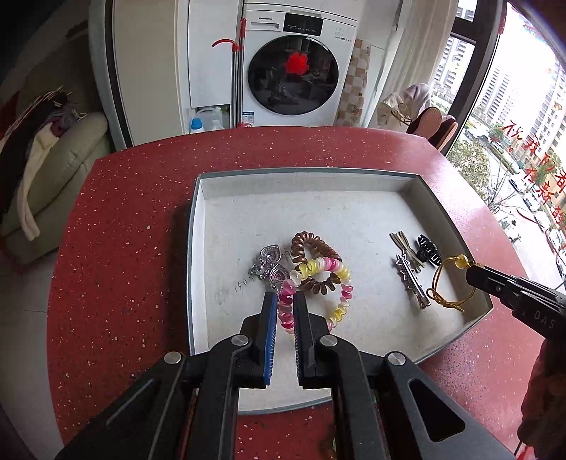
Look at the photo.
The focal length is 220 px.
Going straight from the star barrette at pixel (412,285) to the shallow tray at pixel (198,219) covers 8.4 in.
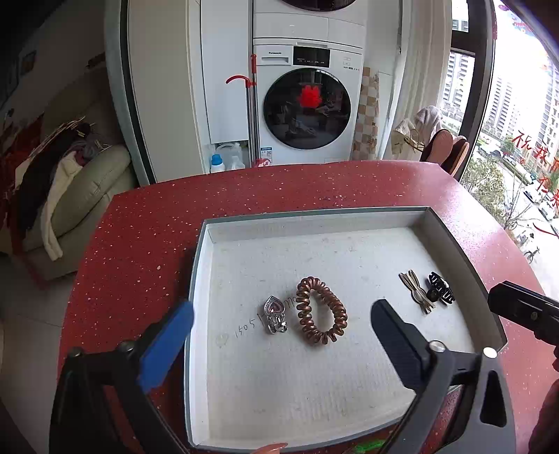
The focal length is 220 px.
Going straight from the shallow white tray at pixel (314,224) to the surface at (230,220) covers 3.6 in.
